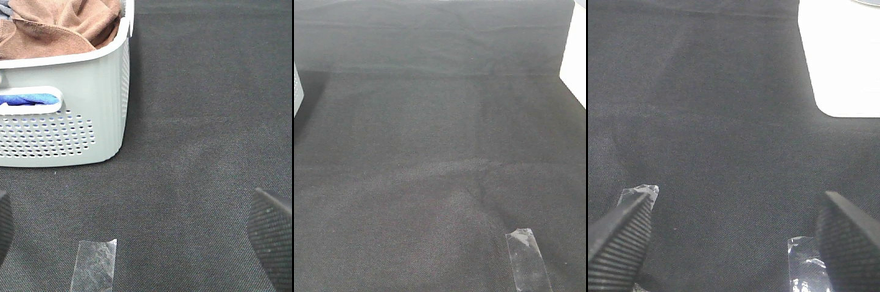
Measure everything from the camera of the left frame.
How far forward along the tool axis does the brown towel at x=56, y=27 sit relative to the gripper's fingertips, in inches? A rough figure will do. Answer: Approximately 14 inches.
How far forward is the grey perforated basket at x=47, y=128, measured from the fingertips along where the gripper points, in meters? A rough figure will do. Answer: The grey perforated basket at x=47, y=128: 0.23 meters.
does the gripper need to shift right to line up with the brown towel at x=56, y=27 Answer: No.
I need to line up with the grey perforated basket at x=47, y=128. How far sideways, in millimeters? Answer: 93 millimeters to the left, approximately.
